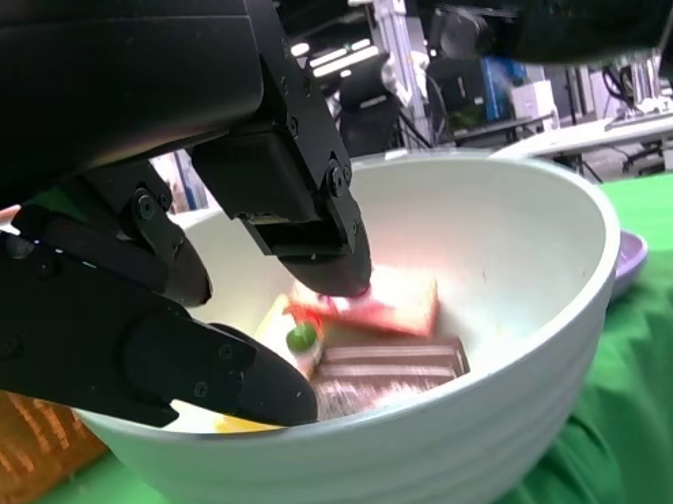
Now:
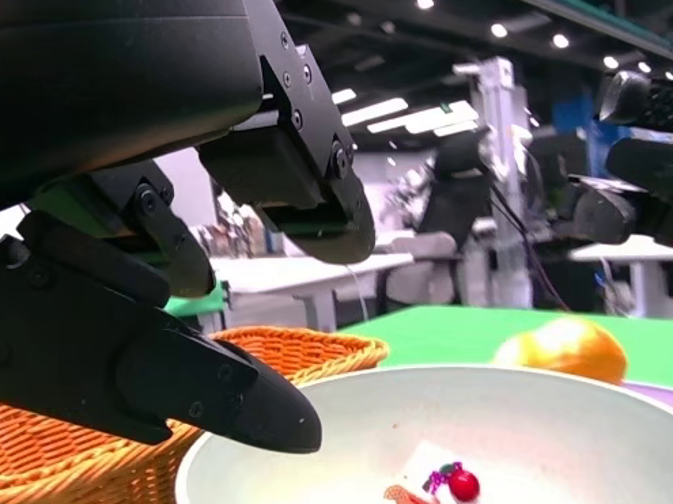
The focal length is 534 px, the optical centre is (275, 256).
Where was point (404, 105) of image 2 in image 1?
[307, 48]
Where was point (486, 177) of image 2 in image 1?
[391, 103]
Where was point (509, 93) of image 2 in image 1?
[403, 18]
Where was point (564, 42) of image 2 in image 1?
out of view
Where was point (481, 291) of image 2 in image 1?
hidden
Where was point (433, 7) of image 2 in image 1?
out of view
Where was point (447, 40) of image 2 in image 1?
out of view
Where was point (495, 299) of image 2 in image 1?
hidden
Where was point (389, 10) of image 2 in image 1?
out of view
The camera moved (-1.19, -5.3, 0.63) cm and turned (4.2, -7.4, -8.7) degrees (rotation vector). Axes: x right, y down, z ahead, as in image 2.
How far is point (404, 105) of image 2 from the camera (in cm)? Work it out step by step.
In image 1: (307, 48)
Lens distortion: small
Corrected for the turn = (307, 48) rotated by (-4.2, 7.4, 8.7) degrees = (403, 101)
Disparity in y = 101 - 105 = -4 px, too small to triangulate
Depth: about 559.4 cm
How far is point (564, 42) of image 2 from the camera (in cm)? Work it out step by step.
In image 1: out of view, so can't triangulate
Depth: about 534.4 cm
